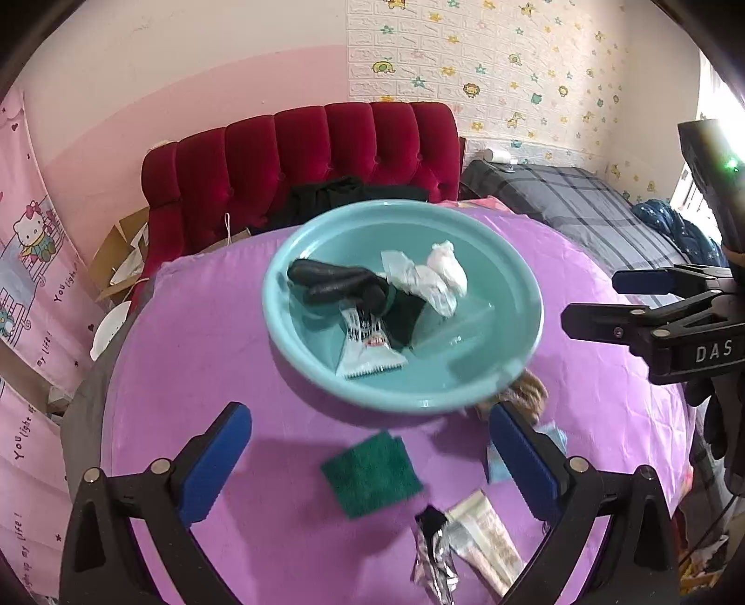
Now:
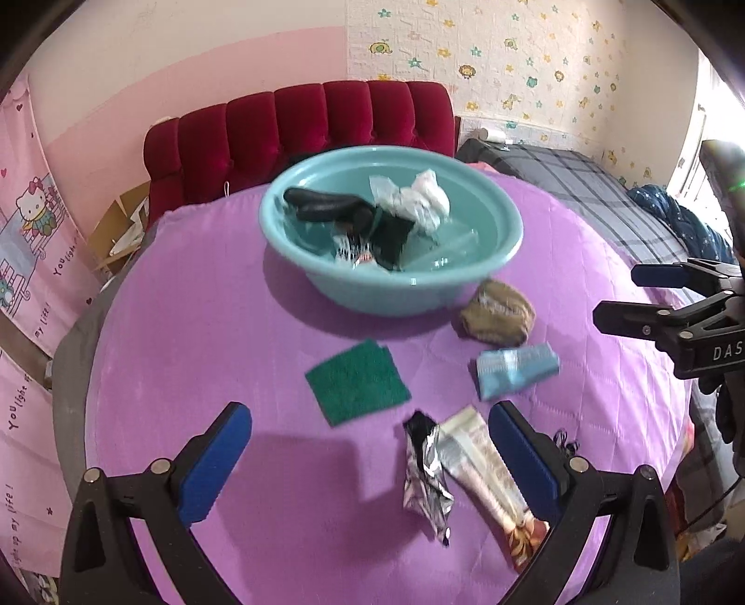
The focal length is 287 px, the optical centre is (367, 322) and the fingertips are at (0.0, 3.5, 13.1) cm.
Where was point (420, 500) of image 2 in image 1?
[429, 580]
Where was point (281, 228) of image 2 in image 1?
[286, 314]
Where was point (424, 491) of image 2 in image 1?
[433, 573]
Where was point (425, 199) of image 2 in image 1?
[442, 281]
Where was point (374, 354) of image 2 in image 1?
[387, 447]
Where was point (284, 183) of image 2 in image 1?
[288, 252]
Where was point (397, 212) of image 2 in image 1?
[412, 291]
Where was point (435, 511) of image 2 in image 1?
[442, 590]
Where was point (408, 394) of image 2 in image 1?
[420, 485]
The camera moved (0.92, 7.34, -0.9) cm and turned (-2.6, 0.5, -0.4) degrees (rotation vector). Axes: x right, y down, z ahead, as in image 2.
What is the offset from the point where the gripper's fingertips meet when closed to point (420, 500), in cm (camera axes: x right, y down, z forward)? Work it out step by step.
In image 1: (429, 580)
Lens distortion: too large to triangulate
Depth by eye: about 17.3 cm
Right of the camera: about 3.8 cm
Down from the camera: about 12.6 cm
From the fingertips = (right, down, depth) - fingertips = (3.8, 12.6, 17.3) - (0.0, 3.5, 13.1) = (3.8, 9.1, 4.2) cm
Between the fingers? no
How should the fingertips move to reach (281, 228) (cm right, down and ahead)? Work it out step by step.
In image 1: (286, 314)
Lens distortion: too large to triangulate
Depth by eye: about 26.0 cm
Right of the camera: about -8.3 cm
Down from the camera: about -9.1 cm
From the fingertips = (right, down, depth) - fingertips = (-8.3, -9.1, 26.0) - (0.0, 3.5, 13.1) = (-8.3, -12.6, 12.9) cm
Between the fingers? no
